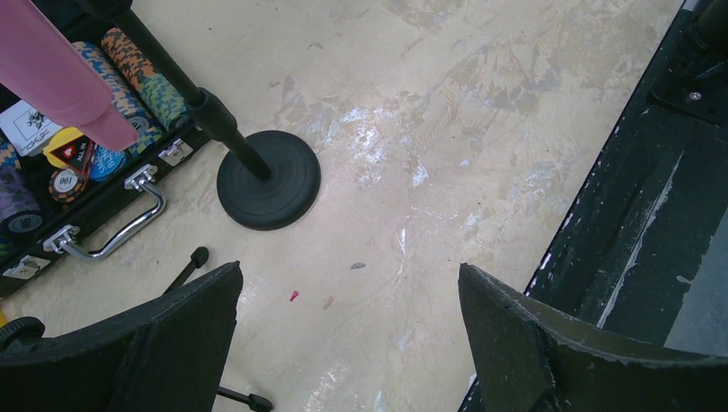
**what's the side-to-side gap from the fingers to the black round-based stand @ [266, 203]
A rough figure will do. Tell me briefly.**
Probably 9 cm to the left.

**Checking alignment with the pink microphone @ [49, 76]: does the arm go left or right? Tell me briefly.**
Easy: left.

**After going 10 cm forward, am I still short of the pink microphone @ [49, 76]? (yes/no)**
No.

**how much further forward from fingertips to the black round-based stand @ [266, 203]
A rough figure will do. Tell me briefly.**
17 cm forward.

